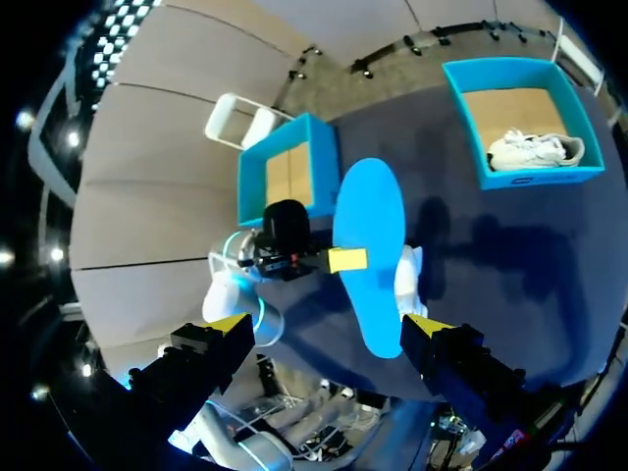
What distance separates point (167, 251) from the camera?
122.5cm

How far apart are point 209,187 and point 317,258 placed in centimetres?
191.1

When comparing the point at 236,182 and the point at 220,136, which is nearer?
the point at 220,136

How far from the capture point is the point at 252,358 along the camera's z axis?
2.048 m

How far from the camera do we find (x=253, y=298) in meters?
0.390

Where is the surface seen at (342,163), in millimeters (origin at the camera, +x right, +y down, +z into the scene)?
(47, -250, 629)

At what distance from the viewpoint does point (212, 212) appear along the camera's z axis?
1671 mm

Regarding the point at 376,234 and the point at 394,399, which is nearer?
the point at 376,234

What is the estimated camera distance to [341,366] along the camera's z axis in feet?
2.161

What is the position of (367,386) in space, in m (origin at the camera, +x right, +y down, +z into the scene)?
(0.141, 0.518, 0.599)

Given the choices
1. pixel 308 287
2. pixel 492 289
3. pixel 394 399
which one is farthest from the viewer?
pixel 394 399

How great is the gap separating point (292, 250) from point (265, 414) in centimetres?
256.7

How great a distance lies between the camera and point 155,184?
4.052ft

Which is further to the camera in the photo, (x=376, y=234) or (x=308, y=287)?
(x=308, y=287)

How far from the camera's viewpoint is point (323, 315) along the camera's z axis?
69.7 centimetres

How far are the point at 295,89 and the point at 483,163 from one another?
2.232 meters

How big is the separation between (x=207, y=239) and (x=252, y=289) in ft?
4.749

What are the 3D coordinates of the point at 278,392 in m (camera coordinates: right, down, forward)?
(-0.667, 2.009, 2.166)

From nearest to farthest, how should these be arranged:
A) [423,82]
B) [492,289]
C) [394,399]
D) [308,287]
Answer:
[492,289], [308,287], [394,399], [423,82]

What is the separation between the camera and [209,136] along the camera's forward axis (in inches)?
55.03

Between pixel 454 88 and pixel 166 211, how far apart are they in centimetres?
187.7

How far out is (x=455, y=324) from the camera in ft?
1.467

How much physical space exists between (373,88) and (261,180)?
1263mm
